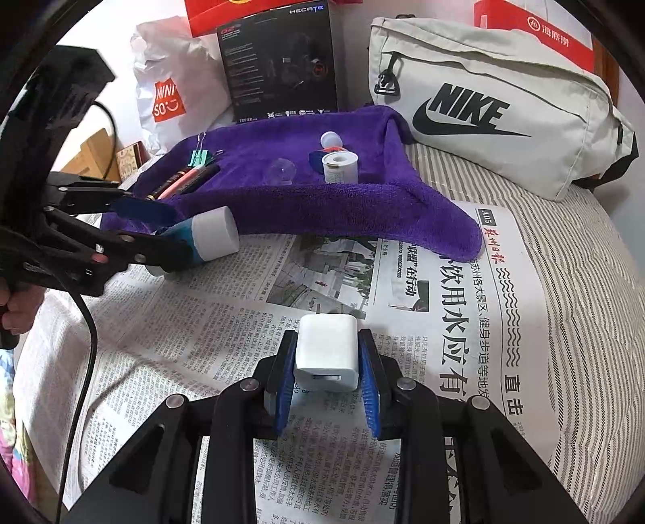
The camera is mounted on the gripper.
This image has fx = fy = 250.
- Is the white charger cube at pixel (327,353) nearer to the camera than the Miniso bag at pixel (165,97), or the other way round? Answer in a sentence.
- Comparing the Miniso bag at pixel (165,97) and the white charger cube at pixel (327,353), the smaller distance from the camera belongs to the white charger cube.
- what depth is the white Nike bag at pixel (496,117) at
In millimetres, please. Answer in a sentence.
- In camera coordinates, the white Nike bag at pixel (496,117) has a depth of 183 mm.
- Estimate the distance between the camera and pixel (177,197). In millimetres, please. Tell me briefly.
- Pixel (177,197) lies at roughly 178 mm from the camera.
- Give the range difference of pixel (454,238) relative to pixel (438,379). In millimetres, please. Answer in a sentence.
- Taking pixel (438,379) as the reference, pixel (454,238) is farther away by 39 mm.
- Is the black box at pixel (278,65) in excess of 600 mm from the lens? Reply YES or NO.
- NO
- At what distance from the camera does pixel (185,141) appear, in millimetres? Tell me briefly.
- The camera sees pixel (185,141) at a depth of 321 mm.
- Quick one: depth of pixel (182,333), in millimetres? Tell me briefly.
- Pixel (182,333) has a depth from the camera of 136 mm.
